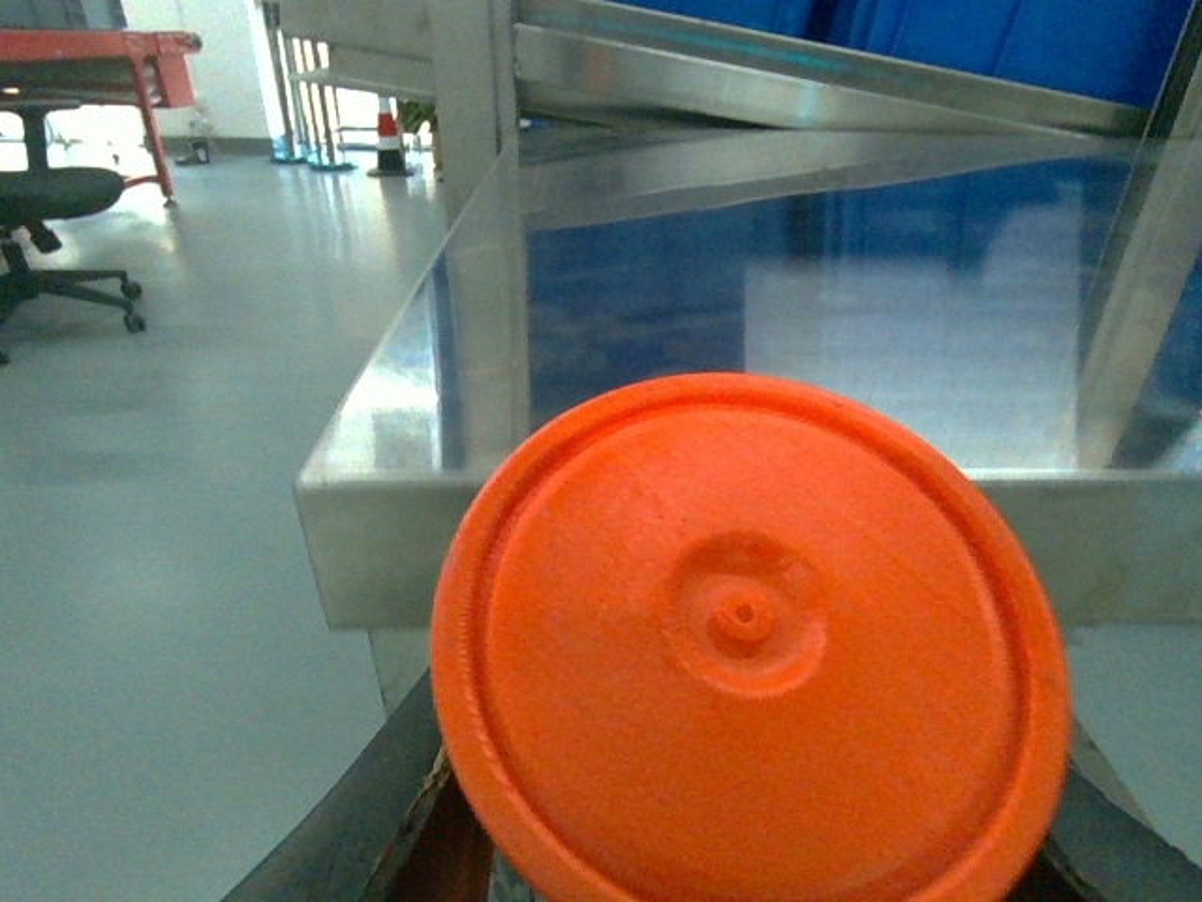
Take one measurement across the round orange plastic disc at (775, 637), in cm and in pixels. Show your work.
Real span ≈ 5.2 cm
Endpoints: (432, 637), (1058, 637)
Span in the image = 1058 − 432 = 626 px
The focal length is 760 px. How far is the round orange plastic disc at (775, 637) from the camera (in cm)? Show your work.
Distance from the camera = focal length × real span ÷ span in the image = 760 × 5.2 ÷ 626 = 6.3 cm
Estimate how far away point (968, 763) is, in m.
0.060
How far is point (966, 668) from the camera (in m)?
0.062
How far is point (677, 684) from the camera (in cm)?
6.2
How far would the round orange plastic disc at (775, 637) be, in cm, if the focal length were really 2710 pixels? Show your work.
Distance from the camera = focal length × real span ÷ span in the image = 2710 × 5.2 ÷ 626 = 22.5 cm
